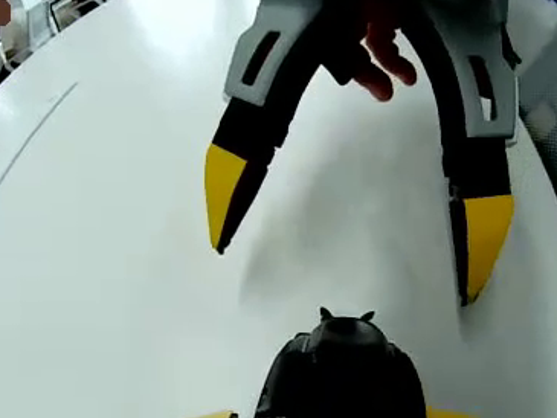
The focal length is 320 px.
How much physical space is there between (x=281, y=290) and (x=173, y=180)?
0.122 metres

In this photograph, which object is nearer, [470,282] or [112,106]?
[470,282]

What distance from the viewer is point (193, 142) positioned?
0.832ft

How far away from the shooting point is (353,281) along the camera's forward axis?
0.527 feet

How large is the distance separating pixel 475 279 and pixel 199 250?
0.492 ft

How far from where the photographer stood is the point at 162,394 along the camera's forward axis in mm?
142

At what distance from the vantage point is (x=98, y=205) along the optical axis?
9.29 inches

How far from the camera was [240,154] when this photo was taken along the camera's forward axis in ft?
0.480

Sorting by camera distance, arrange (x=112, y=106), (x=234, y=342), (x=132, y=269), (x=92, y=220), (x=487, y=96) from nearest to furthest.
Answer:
(x=487, y=96) → (x=234, y=342) → (x=132, y=269) → (x=92, y=220) → (x=112, y=106)

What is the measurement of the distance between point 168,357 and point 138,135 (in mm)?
207

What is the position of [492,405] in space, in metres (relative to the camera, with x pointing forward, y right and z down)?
(0.107, 0.098, 0.092)

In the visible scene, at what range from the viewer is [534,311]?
0.419ft

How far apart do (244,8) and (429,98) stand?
37.9cm

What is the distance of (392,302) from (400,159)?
0.102 meters

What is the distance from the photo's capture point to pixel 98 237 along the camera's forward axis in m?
0.215

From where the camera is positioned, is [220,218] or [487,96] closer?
[487,96]

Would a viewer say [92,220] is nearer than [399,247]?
No

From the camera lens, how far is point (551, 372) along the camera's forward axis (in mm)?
106

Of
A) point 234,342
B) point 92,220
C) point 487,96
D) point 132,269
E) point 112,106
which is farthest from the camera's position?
point 112,106

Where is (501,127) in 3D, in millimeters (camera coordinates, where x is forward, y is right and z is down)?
(97, 80, -33)

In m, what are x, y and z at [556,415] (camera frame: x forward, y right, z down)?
(0.091, 0.135, 0.102)

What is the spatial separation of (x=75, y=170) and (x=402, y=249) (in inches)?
11.81

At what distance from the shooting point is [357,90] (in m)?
0.261
